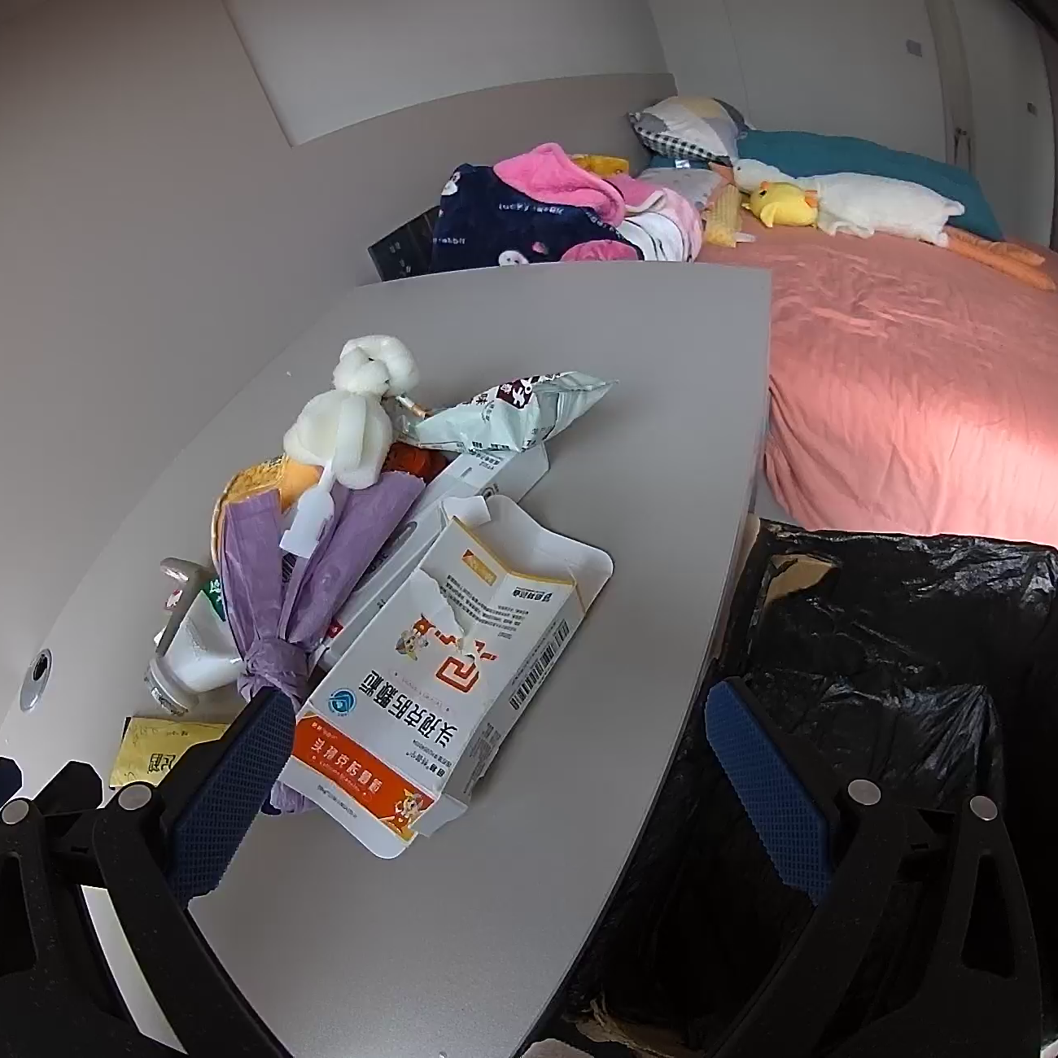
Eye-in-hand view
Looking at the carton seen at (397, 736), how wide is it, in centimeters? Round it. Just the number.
6
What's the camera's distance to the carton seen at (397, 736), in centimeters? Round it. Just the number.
17
